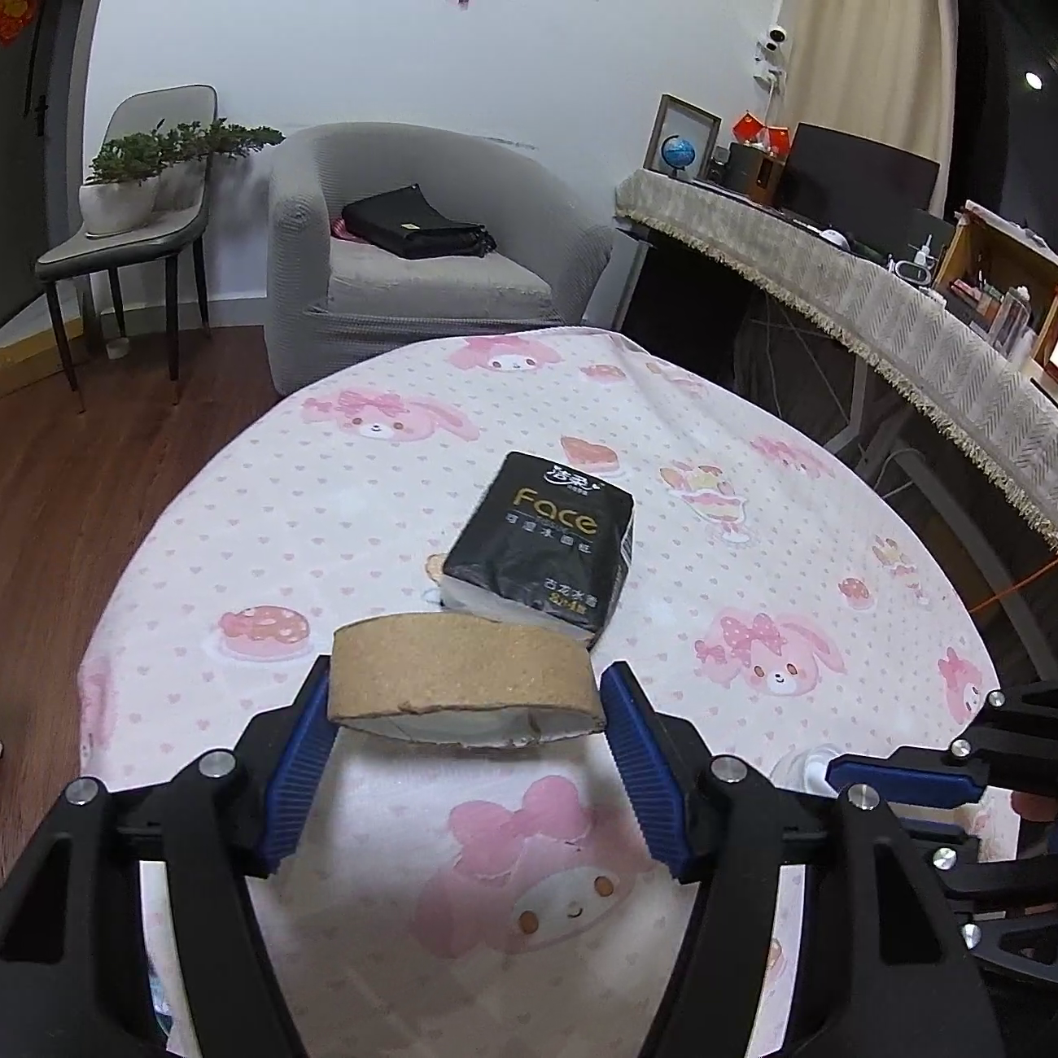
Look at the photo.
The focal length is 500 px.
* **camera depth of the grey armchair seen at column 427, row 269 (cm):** 91
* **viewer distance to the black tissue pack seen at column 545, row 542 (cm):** 16
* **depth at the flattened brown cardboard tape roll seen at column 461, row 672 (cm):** 10
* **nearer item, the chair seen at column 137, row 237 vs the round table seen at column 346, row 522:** round table
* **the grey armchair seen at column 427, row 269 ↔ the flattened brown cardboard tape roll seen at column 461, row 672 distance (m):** 1.00
